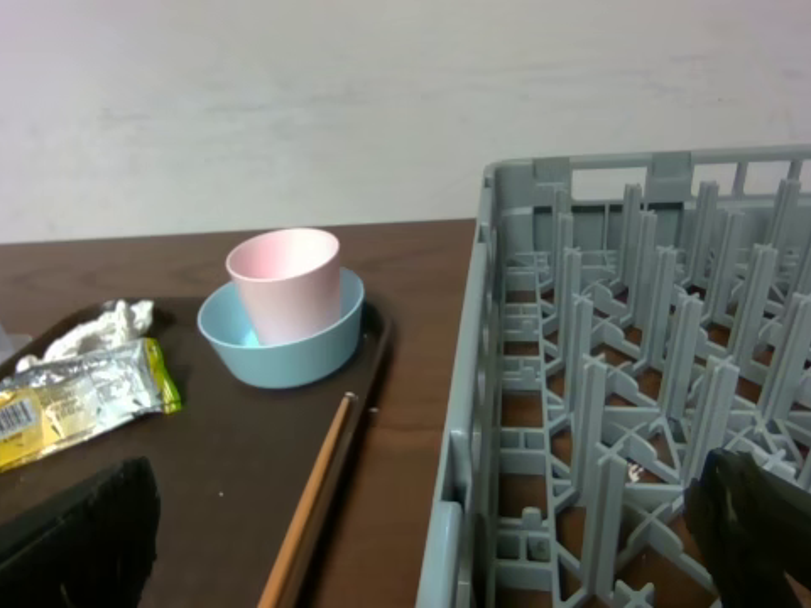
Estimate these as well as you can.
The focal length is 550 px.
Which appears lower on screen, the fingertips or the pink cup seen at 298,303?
The fingertips

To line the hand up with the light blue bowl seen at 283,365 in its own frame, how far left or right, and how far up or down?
Left 89 millimeters, then down 116 millimeters

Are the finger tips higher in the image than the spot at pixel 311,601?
Yes

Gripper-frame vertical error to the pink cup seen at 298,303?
Down 75 millimeters

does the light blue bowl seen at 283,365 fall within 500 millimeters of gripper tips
Yes

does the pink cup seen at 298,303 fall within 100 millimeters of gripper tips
No

